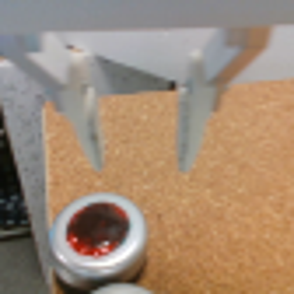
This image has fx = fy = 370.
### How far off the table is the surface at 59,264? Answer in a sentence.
Relative to the table, the height of the surface at 59,264 is 3.1 centimetres.

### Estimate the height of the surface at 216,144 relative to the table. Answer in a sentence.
The surface at 216,144 is 0.0 centimetres above the table.

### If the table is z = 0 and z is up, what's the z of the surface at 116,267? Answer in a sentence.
Relative to the table, the height of the surface at 116,267 is 3.5 centimetres.

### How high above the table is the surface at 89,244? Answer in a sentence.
Relative to the table, the height of the surface at 89,244 is 4.0 centimetres.

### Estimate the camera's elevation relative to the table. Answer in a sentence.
The lens's height over the table is 25.0 centimetres.

